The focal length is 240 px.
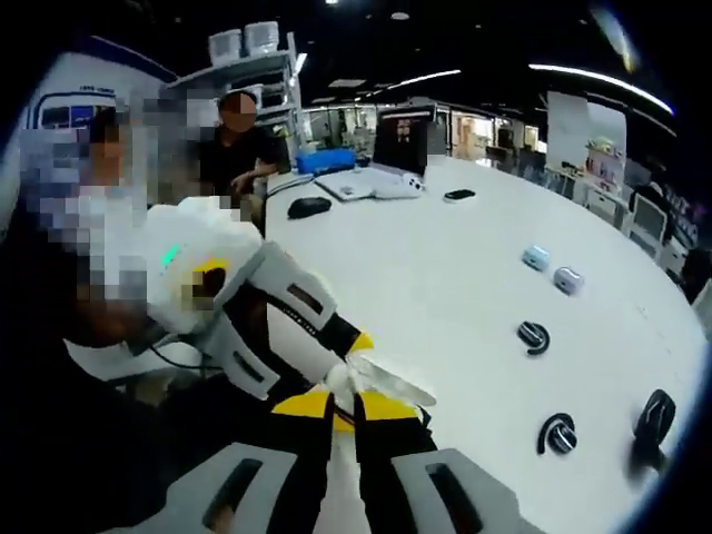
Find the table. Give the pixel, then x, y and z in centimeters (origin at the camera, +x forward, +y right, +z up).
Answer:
[467,289], at (26.3, 14.8, -1.0)

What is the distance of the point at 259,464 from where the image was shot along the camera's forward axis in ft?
0.16

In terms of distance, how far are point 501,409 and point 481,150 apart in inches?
229.72

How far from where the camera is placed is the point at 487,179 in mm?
756

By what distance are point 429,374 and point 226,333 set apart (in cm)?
16.2

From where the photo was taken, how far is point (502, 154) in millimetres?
3749

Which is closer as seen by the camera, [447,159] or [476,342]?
[476,342]

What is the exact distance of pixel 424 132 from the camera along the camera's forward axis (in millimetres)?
531

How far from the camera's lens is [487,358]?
0.603 feet

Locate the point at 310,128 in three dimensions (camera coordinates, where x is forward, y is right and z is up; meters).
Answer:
(4.686, -0.865, 3.643)

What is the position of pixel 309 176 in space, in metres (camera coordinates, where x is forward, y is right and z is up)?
(0.898, -0.156, 0.437)

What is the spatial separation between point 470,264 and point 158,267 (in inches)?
13.59

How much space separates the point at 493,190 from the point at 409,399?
2.471ft

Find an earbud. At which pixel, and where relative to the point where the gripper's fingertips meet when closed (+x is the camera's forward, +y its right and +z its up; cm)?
(345,375), offset (0.1, -1.2, 0.1)

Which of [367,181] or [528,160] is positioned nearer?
[367,181]

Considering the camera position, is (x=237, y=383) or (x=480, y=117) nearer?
(x=237, y=383)

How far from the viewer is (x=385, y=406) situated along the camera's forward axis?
91 millimetres

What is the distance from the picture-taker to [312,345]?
0.22 m

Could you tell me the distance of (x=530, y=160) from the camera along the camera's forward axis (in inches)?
125.43
